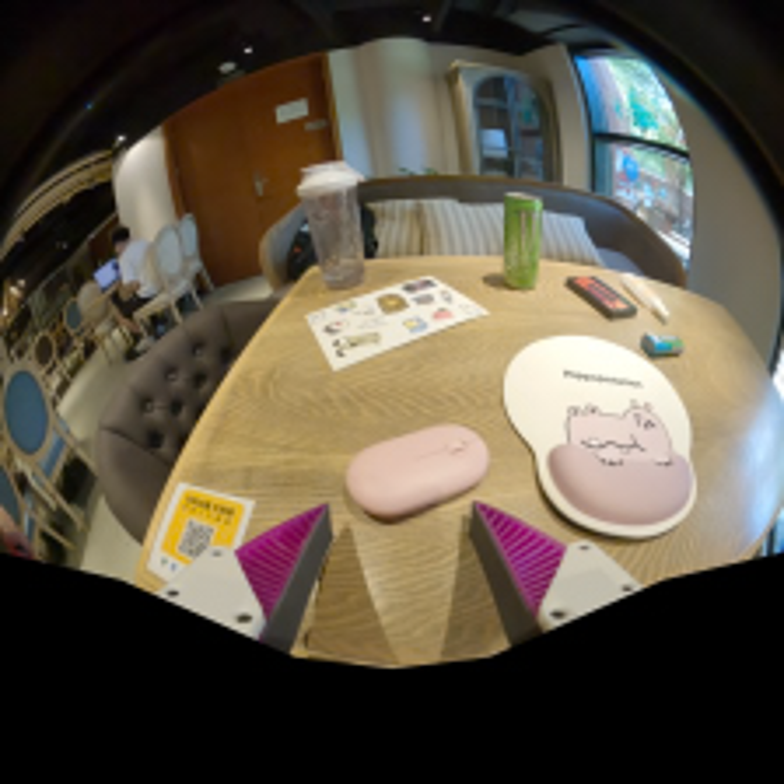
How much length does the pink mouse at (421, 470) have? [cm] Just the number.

10.4

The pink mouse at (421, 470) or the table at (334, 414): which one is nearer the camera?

pink mouse

